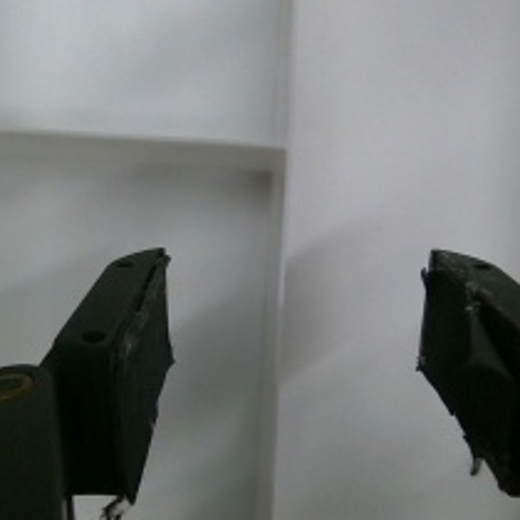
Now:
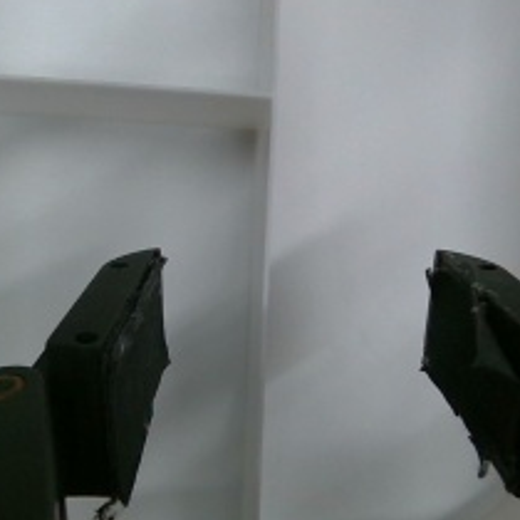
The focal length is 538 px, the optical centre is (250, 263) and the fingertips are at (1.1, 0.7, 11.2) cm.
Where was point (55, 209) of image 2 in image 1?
[69, 245]
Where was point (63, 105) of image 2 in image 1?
[76, 150]
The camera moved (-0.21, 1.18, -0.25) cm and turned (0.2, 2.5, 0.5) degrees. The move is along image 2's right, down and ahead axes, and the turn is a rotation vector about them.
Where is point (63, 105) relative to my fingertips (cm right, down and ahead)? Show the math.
In image 1: (76, 150)
Lens distortion: small
Without the rotation = (76, 150) rotated by (-0.2, -2.5, -0.5) degrees = (49, 152)
Shift in y = 152 - 105 = 47 px
Pixels from centre = 152 - 263 = -111 px
Depth = (focal length * move down - pixels from centre * move ahead) / shift = (538 * 1.18 - (-111) * (-0.25)) / 47 = (634.84 - 27.75) / 47 = 607.09 / 47 = 12.9 cm
Right of the camera = (x - centre x) * depth / focal length = (63 - 250) * 12.9 / 538 = -4.5 cm
Down from the camera = (y - centre y) * depth / focal length = (105 - 263) * 12.9 / 538 = -3.8 cm
From the fingertips = (right, down, depth) - fingertips = (-4.5, -3.8, 12.9) - (1.1, 0.7, 11.2) = (-5.6, -4.5, 1.7) cm
Between the fingers? no
